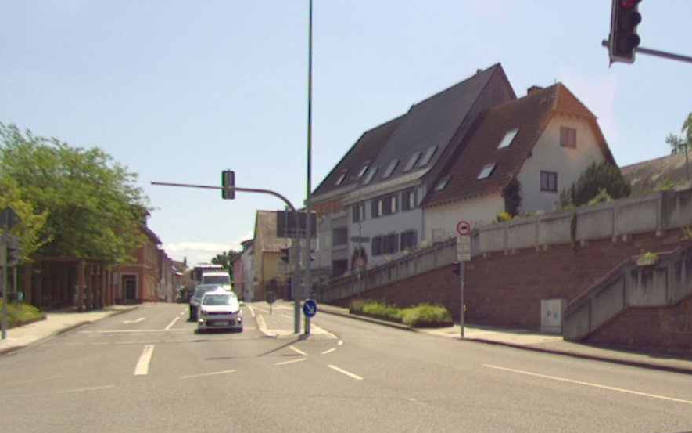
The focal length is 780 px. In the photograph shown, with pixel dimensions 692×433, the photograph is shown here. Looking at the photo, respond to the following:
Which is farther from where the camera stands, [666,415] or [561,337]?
[561,337]

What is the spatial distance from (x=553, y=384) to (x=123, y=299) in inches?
2421

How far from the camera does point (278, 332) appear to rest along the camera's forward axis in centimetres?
3152

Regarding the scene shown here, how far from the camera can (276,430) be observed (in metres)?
9.31

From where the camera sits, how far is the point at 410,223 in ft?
179

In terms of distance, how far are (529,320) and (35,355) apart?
735 inches

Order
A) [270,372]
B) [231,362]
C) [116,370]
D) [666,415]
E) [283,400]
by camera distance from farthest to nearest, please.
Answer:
1. [231,362]
2. [116,370]
3. [270,372]
4. [283,400]
5. [666,415]

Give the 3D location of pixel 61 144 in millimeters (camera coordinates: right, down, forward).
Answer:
(-16660, -3977, 51631)

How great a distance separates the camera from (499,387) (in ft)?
42.5

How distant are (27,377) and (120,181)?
3779cm

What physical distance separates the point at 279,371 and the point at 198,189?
13.6 meters

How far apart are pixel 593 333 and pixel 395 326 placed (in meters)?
15.9

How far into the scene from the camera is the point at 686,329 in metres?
19.5

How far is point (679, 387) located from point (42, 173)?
44.1 meters

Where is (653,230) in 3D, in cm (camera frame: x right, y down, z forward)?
(1013, 36, 2460)

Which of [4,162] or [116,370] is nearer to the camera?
[116,370]

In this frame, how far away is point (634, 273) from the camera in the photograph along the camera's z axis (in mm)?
21518

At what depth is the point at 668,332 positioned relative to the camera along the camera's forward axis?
2018 centimetres

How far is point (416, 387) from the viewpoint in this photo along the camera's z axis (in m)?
13.4

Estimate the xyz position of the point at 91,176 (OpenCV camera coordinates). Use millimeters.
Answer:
(-14805, -2110, 50696)

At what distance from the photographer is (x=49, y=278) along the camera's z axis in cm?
4965

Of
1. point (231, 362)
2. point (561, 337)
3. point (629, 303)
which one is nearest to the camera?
point (231, 362)

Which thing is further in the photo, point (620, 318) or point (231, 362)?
point (620, 318)
